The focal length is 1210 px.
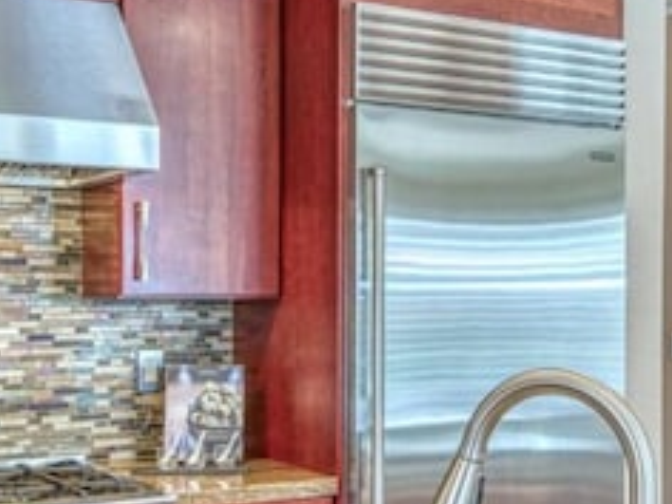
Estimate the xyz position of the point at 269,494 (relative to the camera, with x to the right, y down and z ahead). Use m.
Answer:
(-0.16, 0.58, 2.91)

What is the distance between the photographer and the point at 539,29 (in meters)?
3.32

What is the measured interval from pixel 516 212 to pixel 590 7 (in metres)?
0.70

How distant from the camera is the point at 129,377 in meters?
3.37

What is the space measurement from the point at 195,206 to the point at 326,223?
35 centimetres

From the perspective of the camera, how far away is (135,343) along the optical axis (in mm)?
3385

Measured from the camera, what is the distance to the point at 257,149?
3.27 meters

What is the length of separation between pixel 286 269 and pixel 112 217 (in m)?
0.47

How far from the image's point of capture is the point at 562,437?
325 cm

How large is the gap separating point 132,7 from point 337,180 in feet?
2.24

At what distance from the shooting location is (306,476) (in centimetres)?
307

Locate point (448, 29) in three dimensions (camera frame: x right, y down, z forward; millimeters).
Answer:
(296, -580, 3150)

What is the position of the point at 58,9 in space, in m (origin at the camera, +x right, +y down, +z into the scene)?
(-0.67, -0.59, 3.00)

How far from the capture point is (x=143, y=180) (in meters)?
3.10

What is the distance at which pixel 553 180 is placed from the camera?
326 cm

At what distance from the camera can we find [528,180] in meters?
3.22

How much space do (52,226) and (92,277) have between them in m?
0.18

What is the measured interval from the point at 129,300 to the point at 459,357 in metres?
0.92
